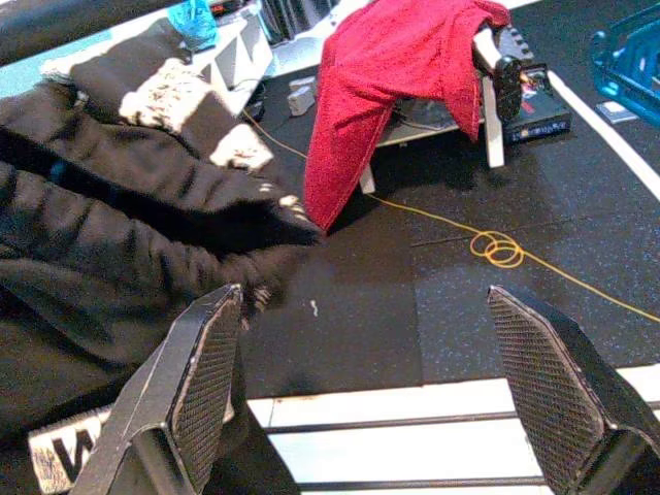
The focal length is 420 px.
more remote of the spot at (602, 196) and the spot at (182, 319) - The spot at (602, 196)
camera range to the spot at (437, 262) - 44.7 in
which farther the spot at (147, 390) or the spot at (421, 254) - The spot at (421, 254)
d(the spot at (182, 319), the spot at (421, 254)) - 44.2 in
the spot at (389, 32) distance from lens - 46.6 in
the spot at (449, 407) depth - 34.0 in
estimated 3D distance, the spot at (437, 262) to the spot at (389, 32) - 26.0 in
